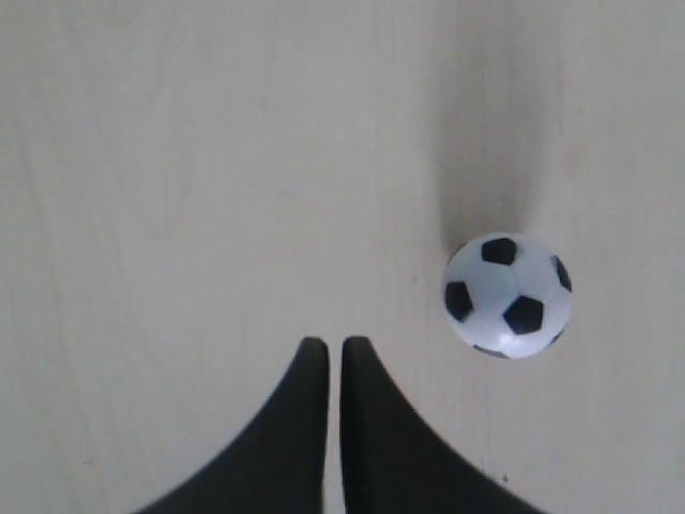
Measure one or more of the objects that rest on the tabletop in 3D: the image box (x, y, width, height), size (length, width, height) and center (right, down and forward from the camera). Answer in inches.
1. black and white soccer ball: [443, 232, 129, 127]; [1.2, 1.2, 1.5]; [1.7, 0.3, 6.0] in

